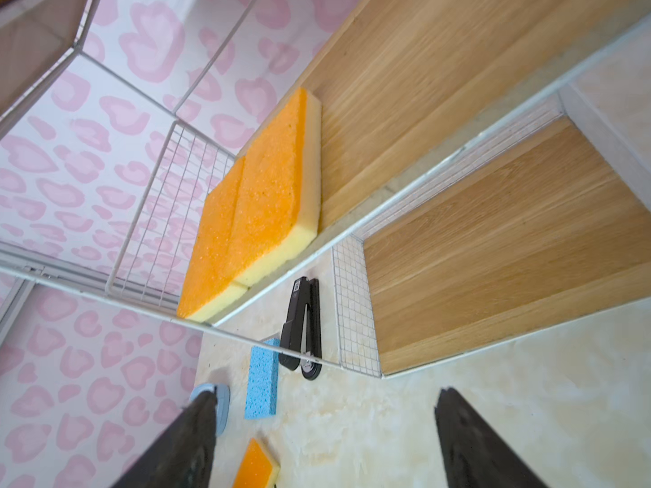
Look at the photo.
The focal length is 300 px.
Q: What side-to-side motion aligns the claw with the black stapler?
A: left by 1.3 inches
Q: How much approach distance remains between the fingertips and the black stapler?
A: 11.9 inches
